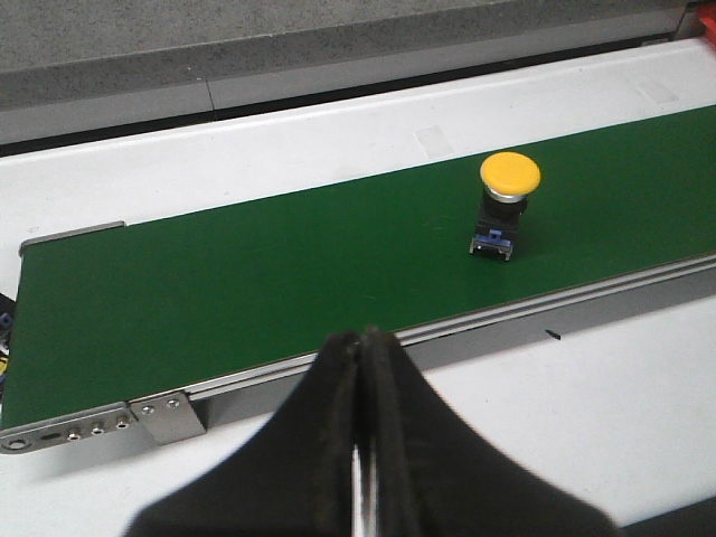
Q: Compute the norm of the vector from pixel (422, 491) to pixel (3, 33). Give it in centimetres. A rough figure will do. Say it as you would aloud.
A: Sixty-six centimetres.
Q: What is the depth separation between pixel (422, 491) and pixel (638, 282), the farther of the two (centimetres)? A rough figure will do. Say it as you would aloud.
A: Thirty-four centimetres.
Q: how far between pixel (659, 87) and pixel (284, 62)
Give it in centimetres. A rough figure will do. Say it as you would aloud.
A: Forty-three centimetres.
